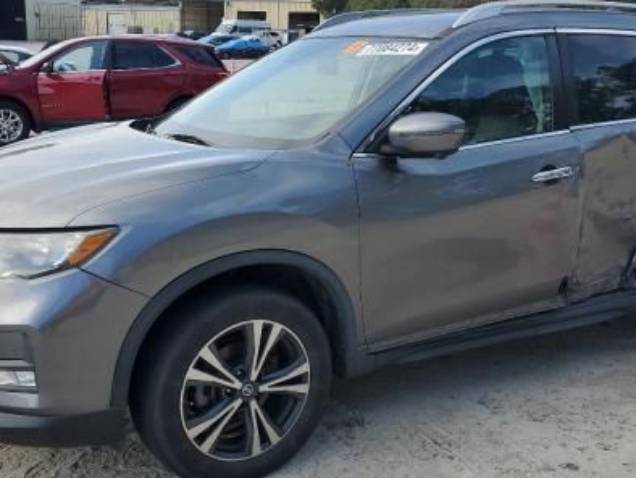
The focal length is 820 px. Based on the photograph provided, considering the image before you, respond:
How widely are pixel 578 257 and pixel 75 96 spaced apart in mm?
9774

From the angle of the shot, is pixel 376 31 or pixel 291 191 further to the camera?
pixel 376 31

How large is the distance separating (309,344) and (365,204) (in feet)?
1.94

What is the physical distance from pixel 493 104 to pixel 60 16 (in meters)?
68.0

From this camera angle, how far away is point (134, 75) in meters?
12.2

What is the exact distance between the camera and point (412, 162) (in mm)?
3358

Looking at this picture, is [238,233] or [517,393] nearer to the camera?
[238,233]

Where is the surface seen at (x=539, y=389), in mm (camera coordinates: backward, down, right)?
(-4010, 747, 1099)

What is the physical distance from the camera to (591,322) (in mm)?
4044

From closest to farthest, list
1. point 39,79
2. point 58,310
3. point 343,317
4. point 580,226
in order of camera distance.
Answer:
1. point 58,310
2. point 343,317
3. point 580,226
4. point 39,79

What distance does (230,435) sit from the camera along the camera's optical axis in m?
3.11

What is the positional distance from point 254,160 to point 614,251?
1.97 metres

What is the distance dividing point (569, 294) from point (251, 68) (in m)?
2.01

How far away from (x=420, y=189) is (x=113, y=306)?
132cm

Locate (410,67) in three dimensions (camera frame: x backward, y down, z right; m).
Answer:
(-3.48, -0.72, 0.39)

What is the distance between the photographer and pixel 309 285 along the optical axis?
3247 mm

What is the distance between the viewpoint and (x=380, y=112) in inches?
132

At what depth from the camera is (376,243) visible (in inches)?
128

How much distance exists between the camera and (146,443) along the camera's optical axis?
2965mm

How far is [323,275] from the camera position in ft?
10.4

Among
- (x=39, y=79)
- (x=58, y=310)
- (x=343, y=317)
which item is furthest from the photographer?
(x=39, y=79)

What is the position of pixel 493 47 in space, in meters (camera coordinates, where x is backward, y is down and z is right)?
(-3.69, -0.86, 0.79)

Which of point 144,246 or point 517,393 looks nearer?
point 144,246
